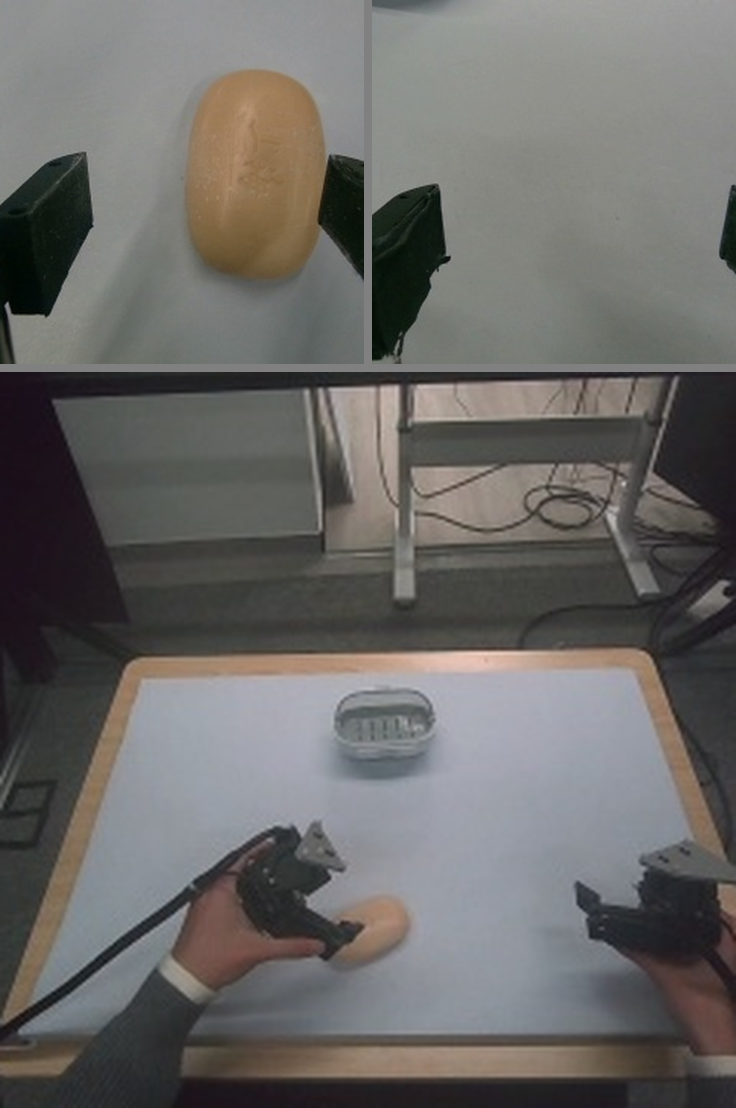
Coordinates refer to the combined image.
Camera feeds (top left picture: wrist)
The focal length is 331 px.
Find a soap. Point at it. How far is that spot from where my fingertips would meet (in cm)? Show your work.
Where the fingertips would meet: at (199, 168), depth ≈ 10.8 cm
Soap: at (255, 173), depth ≈ 13.3 cm
Ahead = object depth - fingertip depth = 13.3 - 10.8 = 2.5 cm
Right of the fingertips ≈ 2.4 cm
Down from the fingertips ≈ 0.1 cm
Distance = √(ahead² + right² + down²) = √(2.5² + 2.4² + 0.1²) = 3.5 cm
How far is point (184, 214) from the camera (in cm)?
15.4
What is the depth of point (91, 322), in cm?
14.3
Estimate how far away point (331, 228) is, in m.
0.102
